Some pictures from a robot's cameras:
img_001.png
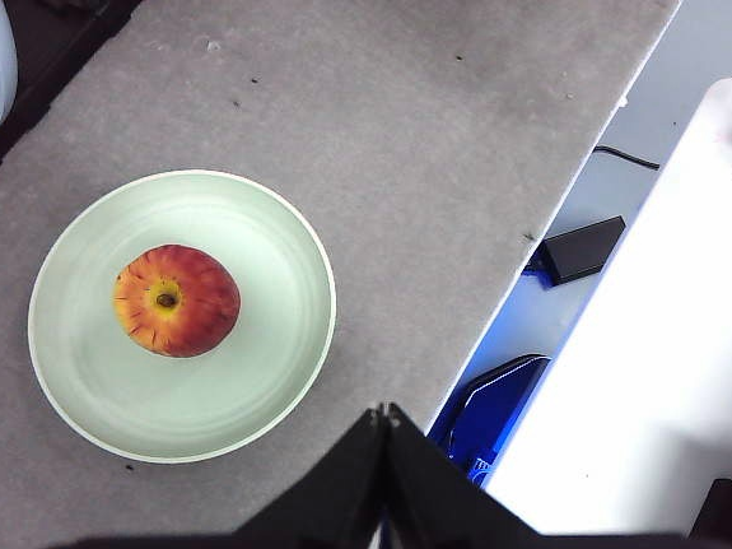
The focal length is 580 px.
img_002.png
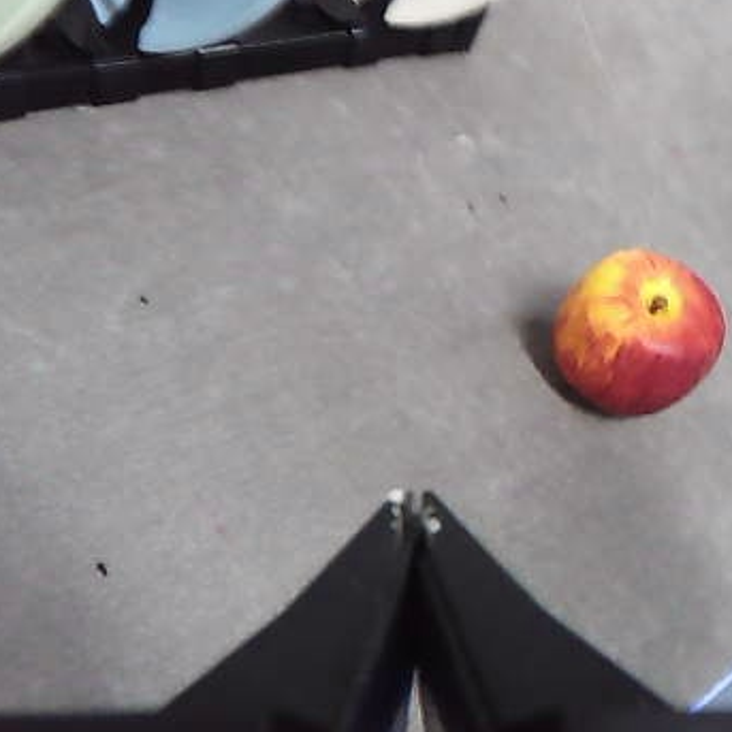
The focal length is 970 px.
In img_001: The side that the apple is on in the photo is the left.
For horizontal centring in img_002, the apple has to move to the left.
